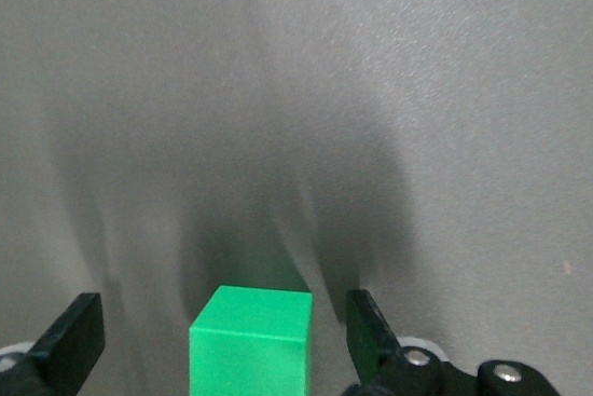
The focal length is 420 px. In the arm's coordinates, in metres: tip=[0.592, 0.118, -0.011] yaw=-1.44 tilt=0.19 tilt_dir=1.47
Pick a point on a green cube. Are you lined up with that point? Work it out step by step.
Green cube: pixel (250, 335)
Where the gripper would land: (226, 319)
Gap right in the picture ≈ 0.018 m
Gap up in the picture ≈ 0.014 m, ignoring height (the point only appears below the landing spot because of the viewpoint)
Picture right, in the arm's axes = (cos(yaw), sin(yaw)) = (cos(-1.44), sin(-1.44)) = (0.130, -0.991)
Picture up, in the arm's axes = (-sin(yaw), cos(yaw)) = (0.991, 0.130)
Move = gap right × picture right + gap up × picture up = 0.018 × (0.130, -0.991) + 0.014 × (0.991, 0.130) = (0.016, -0.016) m
Goal = tip + move = (0.592, 0.118) + (0.016, -0.016) = (0.608, 0.102) m
Distance to move = √(0.016² + (-0.016)²) = 0.023 m
Lined up (within 0.02 m)? 0.023 ≥ 0.02, so no
